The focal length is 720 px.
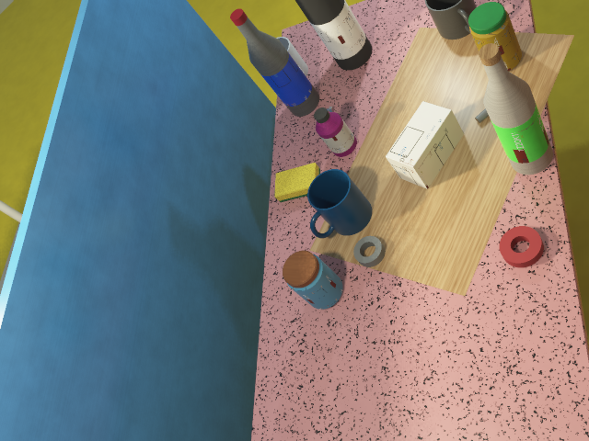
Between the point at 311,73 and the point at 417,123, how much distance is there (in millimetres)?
414

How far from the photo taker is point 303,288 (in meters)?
1.294

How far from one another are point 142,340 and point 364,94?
2.325 feet

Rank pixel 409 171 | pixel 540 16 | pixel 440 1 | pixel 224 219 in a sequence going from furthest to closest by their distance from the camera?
1. pixel 540 16
2. pixel 224 219
3. pixel 440 1
4. pixel 409 171

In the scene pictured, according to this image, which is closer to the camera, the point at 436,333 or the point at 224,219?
the point at 436,333

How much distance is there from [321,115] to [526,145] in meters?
0.417

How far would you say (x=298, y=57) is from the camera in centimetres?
166.9

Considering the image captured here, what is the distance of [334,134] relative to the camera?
146.6 cm

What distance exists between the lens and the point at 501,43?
1.361 metres

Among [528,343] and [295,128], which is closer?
[528,343]

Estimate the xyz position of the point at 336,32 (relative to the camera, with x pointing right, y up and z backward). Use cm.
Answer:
(9.0, 40.3, -154.1)

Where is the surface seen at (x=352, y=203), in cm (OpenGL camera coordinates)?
(11.0, 3.2, -135.6)

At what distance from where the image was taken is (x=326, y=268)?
1314 millimetres

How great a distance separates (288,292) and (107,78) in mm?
557

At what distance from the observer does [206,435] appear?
1.485m

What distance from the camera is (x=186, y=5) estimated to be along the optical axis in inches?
69.51

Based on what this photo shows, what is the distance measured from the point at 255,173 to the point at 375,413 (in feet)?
2.834

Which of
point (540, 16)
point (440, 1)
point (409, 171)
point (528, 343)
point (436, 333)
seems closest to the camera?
point (528, 343)

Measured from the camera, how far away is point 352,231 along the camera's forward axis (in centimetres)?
140.8

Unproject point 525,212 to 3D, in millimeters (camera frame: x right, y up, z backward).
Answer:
(406, 14, -1267)

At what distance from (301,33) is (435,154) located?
596 mm

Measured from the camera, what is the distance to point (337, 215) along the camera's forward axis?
135.8 centimetres

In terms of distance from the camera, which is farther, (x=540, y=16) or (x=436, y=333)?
(x=540, y=16)
